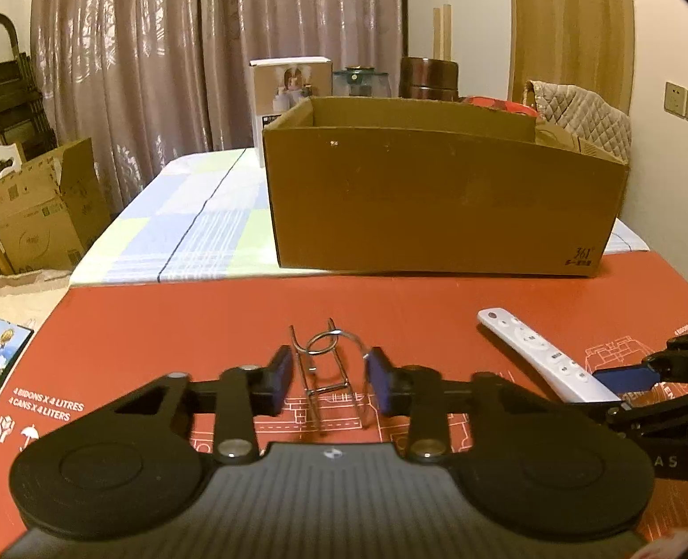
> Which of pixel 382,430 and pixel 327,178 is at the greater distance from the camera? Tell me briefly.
Farther: pixel 327,178
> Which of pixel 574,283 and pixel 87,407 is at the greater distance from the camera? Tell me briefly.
Farther: pixel 574,283
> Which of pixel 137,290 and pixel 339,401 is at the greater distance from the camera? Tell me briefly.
Farther: pixel 137,290
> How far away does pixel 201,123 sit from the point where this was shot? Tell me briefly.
The depth is 1253 mm.
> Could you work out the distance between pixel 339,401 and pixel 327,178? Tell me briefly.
Estimated: 160 mm.
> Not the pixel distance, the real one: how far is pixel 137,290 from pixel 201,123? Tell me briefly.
Looks like 1280 mm.
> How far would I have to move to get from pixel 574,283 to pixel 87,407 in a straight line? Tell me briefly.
approx 443 mm
